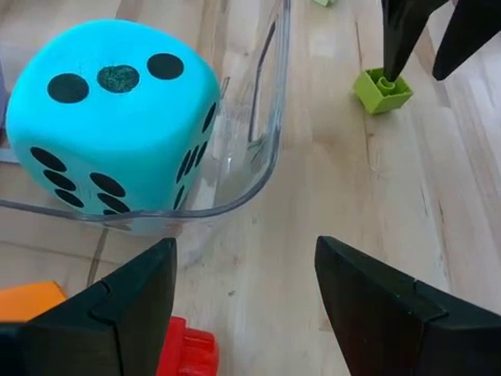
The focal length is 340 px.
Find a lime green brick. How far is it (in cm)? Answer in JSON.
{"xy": [381, 94], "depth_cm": 26.4}
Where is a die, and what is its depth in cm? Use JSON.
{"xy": [113, 106], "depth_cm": 13.9}
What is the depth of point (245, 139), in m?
0.247
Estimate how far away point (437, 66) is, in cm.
24.4
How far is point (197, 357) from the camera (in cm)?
15.5
